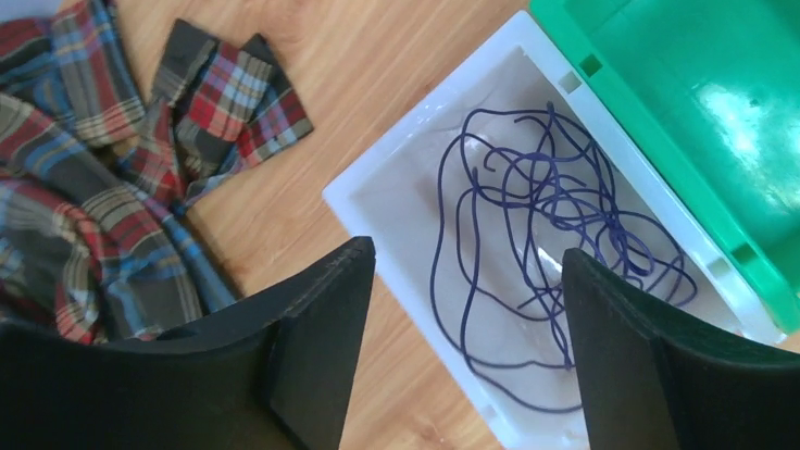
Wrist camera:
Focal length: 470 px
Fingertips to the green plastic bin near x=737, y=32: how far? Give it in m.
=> The fingertips are 0.184 metres from the green plastic bin near x=737, y=32.
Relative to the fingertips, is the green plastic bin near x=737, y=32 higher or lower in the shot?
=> In the shot, the green plastic bin near x=737, y=32 appears higher than the fingertips.
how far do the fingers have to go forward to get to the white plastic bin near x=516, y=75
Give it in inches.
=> It's 3.6 inches.
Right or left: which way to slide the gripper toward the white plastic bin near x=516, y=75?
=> Easy: right.
